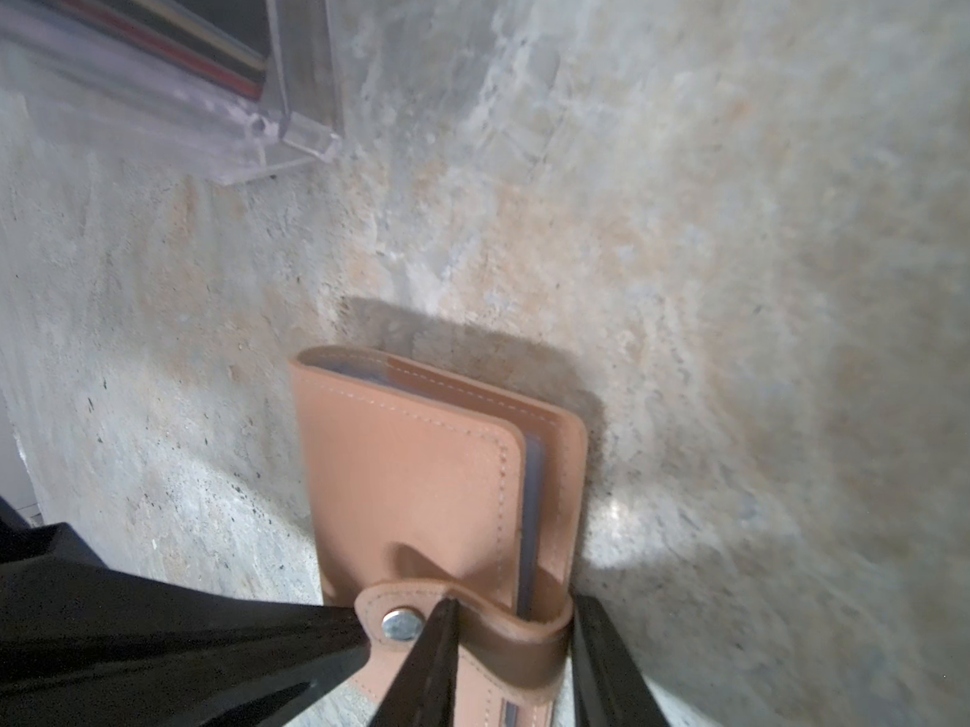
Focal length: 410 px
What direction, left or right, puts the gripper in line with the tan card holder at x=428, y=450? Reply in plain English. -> To reach the tan card holder at x=428, y=450, the hand has to go left.
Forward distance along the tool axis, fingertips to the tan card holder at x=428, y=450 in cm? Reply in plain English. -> The approach depth from the fingertips to the tan card holder at x=428, y=450 is about 2 cm.
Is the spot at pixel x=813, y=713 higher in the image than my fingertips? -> No.
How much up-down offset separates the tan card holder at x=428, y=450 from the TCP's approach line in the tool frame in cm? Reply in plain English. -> From the hand camera's perspective, the tan card holder at x=428, y=450 is offset from the gripper centerline by 3 cm up.
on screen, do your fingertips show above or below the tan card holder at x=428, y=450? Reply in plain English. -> The fingertips appear below the tan card holder at x=428, y=450 in the camera image.
